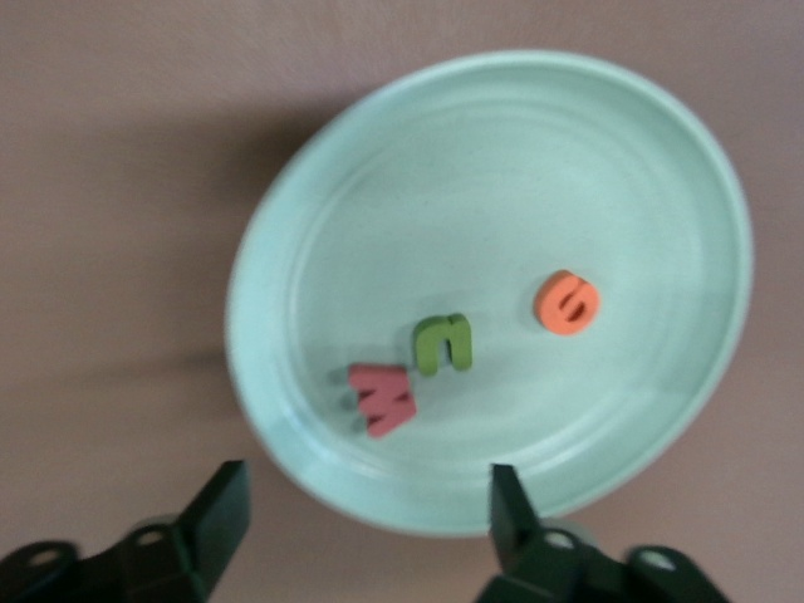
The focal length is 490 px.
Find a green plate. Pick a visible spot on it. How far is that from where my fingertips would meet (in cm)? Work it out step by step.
Where the fingertips would meet: at (373, 480), depth ~ 16.4 cm
Green plate: at (704, 163), depth ~ 16.9 cm
Forward = object depth - fingertip depth = 16.9 - 16.4 = 0.5 cm
Right of the fingertips ~ 11.6 cm
Down from the fingertips ~ -10.9 cm
Distance = sqrt(forward**2 + right**2 + down**2) = sqrt(0.5**2 + 11.6**2 + (-10.9)**2) = 15.9 cm
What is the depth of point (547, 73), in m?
0.152
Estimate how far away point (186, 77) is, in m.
0.159
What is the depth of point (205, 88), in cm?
16.1
